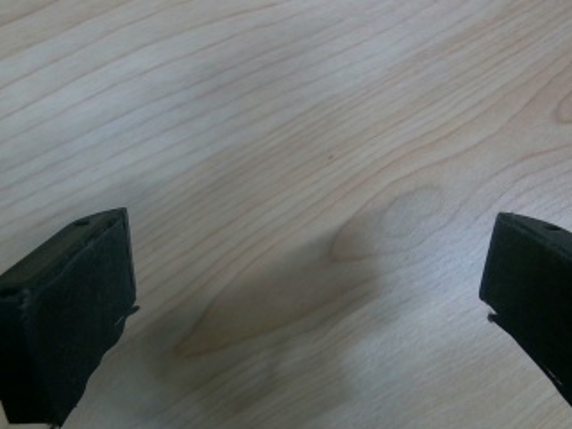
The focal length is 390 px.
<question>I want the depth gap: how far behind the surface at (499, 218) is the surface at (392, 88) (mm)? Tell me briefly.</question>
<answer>51 mm, approximately.</answer>
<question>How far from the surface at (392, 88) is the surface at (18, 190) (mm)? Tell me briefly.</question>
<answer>~132 mm</answer>
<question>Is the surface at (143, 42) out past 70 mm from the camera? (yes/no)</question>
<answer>Yes.</answer>
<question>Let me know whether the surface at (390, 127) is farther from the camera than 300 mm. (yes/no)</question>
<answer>No.</answer>
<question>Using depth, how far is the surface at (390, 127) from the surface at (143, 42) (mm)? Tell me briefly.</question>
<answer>Somewhere around 91 mm.</answer>
